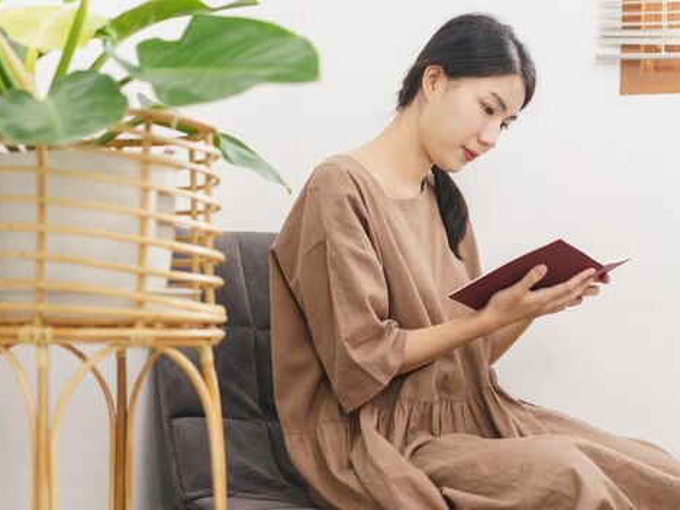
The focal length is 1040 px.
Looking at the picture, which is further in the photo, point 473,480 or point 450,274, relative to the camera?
point 450,274

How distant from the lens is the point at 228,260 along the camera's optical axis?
6.49ft

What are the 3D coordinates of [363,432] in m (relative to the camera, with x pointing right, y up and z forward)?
(0.04, -0.28, 1.65)

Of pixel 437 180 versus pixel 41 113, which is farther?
pixel 437 180

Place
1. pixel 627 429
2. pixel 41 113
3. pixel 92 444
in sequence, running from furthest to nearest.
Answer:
pixel 627 429 > pixel 92 444 > pixel 41 113

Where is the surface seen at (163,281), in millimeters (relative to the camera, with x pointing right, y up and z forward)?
(-210, -32, 1236)

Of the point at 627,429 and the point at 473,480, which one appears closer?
the point at 473,480

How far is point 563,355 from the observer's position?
7.26ft

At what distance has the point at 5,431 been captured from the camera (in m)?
1.60

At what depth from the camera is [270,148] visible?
2.36 m

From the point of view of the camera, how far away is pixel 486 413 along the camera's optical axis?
5.90ft

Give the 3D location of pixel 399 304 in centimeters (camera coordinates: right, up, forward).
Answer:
(10, -8, 173)

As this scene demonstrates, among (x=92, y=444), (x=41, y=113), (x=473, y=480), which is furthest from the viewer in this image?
(x=92, y=444)

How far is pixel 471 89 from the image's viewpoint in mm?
1837

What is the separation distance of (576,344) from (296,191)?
27.9 inches

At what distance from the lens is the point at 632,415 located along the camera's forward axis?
85.5 inches

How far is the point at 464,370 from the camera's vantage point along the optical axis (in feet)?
6.01

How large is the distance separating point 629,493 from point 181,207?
37.2 inches

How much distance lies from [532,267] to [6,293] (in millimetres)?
825

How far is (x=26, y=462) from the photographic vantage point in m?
1.65

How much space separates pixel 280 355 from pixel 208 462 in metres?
0.23

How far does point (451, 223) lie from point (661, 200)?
0.49 meters

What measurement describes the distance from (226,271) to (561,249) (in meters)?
0.68
